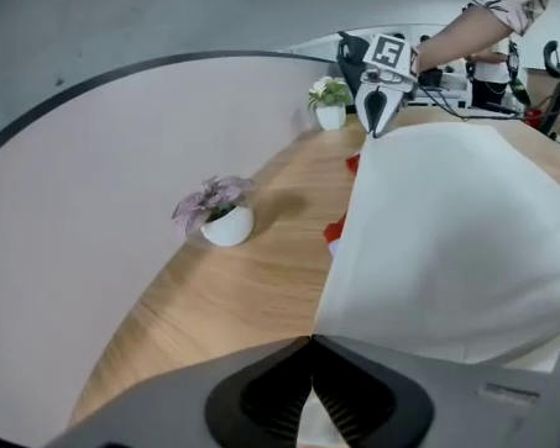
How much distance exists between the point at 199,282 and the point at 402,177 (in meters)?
0.261

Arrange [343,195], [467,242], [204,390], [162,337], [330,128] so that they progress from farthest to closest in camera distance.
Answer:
[330,128]
[343,195]
[162,337]
[467,242]
[204,390]

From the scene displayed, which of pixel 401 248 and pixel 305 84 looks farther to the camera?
pixel 305 84

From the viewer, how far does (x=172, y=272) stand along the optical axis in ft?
0.704

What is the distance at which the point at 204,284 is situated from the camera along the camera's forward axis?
0.180m

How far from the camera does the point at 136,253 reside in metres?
0.205

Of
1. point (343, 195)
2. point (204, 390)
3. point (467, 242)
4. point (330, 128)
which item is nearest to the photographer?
point (204, 390)

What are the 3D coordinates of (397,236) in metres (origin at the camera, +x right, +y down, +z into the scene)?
(0.098, 0.009, 0.138)

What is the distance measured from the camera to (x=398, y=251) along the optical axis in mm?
129

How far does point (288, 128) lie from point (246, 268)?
445mm

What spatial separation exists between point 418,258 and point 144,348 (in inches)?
10.15

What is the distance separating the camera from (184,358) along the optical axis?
12.1 cm

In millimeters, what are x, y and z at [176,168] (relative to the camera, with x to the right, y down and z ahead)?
(-146, -80, 249)

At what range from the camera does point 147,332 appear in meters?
0.152

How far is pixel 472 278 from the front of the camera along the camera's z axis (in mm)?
93

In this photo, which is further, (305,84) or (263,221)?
(305,84)

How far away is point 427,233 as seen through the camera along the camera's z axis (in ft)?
0.422

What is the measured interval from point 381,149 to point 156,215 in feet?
1.142

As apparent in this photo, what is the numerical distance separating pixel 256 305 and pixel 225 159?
26.7 centimetres

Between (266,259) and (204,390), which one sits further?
(266,259)

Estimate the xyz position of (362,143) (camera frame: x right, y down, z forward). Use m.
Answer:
(0.173, -0.178, 0.367)

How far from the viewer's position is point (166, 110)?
0.732 ft

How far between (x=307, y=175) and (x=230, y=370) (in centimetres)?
28.9
